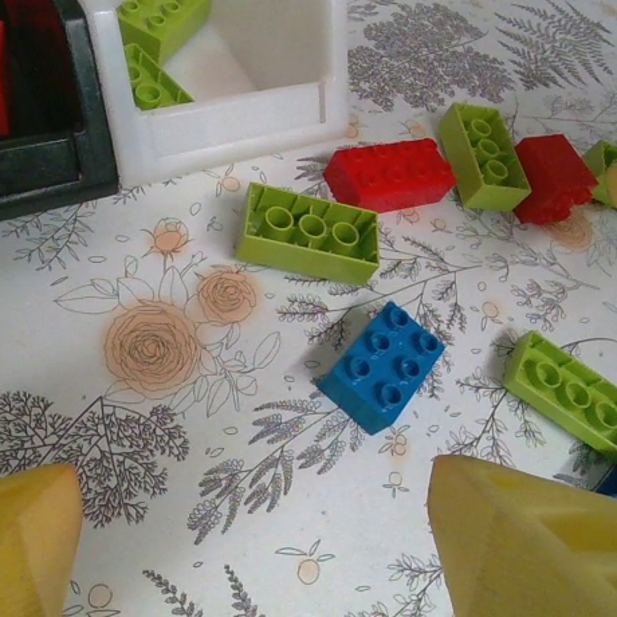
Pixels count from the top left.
If the blue brick located at 376,378 tows the lime green lego located at 551,381 behind it, which way is the pair heading in the image, left or right?
left
Hit the smooth-walled black rectangular bin located at 54,161 sideways toward the nearest side edge of the frame. Which way is that, left or right?
left
